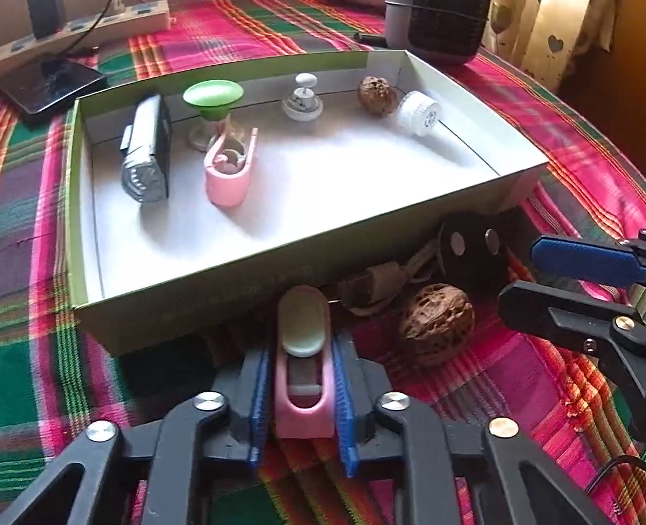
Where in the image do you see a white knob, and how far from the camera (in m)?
(303, 102), 0.201 m

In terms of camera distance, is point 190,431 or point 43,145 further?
point 43,145

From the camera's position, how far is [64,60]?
0.236 metres

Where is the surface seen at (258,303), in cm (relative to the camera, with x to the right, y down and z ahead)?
(-2.3, 1.5, 12.7)

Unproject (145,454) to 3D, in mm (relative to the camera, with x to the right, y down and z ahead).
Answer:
(-39, 44, 64)

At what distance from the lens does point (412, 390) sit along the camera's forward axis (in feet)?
0.410

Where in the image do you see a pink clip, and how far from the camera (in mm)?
[228,174], 158 mm

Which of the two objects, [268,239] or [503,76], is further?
[503,76]

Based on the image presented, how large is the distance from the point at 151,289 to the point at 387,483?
9.9cm

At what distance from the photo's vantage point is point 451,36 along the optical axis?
0.986 feet

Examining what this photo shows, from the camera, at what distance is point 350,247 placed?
127 millimetres

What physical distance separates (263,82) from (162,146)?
0.301 feet

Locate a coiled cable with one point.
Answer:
(375, 284)

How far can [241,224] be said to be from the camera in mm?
157

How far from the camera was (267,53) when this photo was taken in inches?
11.05

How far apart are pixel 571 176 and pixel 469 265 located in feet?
0.631

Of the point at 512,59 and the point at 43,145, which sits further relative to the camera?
the point at 512,59

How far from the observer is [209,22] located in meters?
0.341

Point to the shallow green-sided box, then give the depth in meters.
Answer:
[243, 266], 0.106 meters

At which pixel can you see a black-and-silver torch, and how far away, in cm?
(147, 151), 13.9 cm

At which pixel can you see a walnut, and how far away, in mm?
[378,96], 215 mm

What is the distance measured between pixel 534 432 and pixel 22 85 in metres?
0.440

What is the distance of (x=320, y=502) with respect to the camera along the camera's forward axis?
0.320ft
